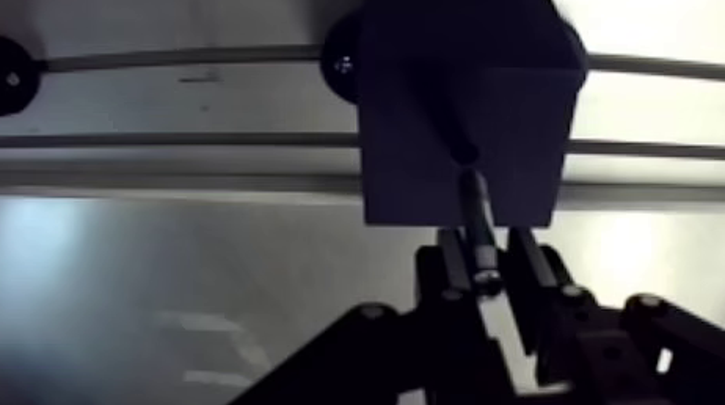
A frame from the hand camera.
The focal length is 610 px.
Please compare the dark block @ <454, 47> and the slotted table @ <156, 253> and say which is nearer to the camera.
Closer: the dark block

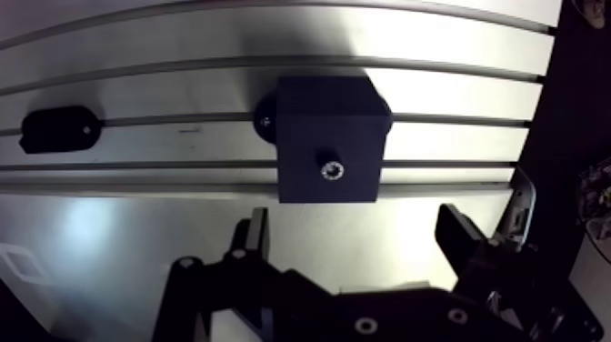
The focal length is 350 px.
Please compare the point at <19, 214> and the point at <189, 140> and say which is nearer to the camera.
Closer: the point at <189, 140>

